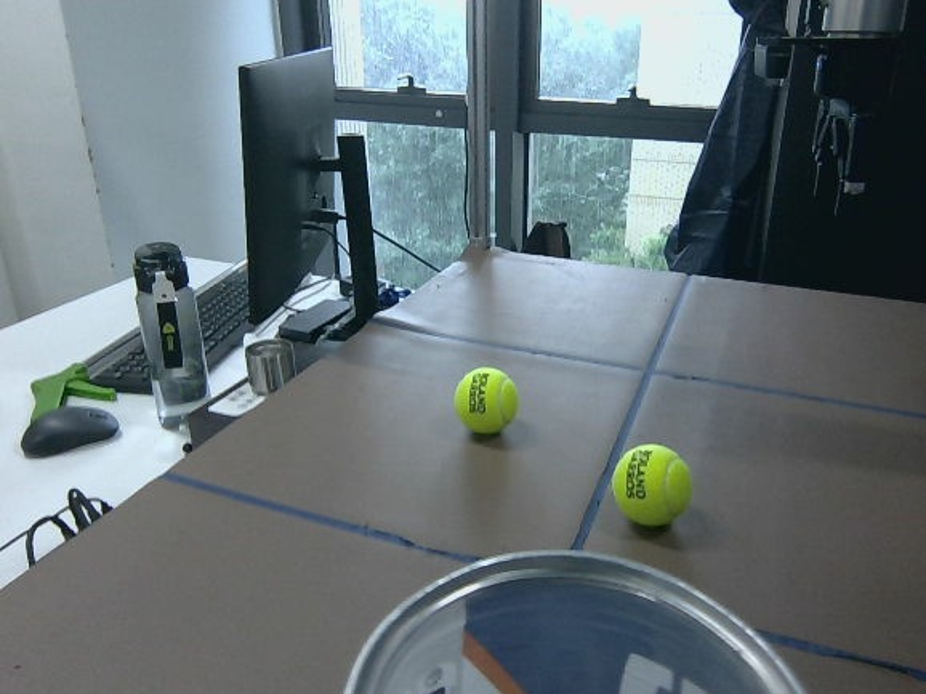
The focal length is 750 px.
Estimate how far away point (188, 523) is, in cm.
65.3
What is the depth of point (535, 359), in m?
0.99
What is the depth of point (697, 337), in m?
1.07
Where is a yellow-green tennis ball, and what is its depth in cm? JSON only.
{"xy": [652, 475], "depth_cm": 63.4}
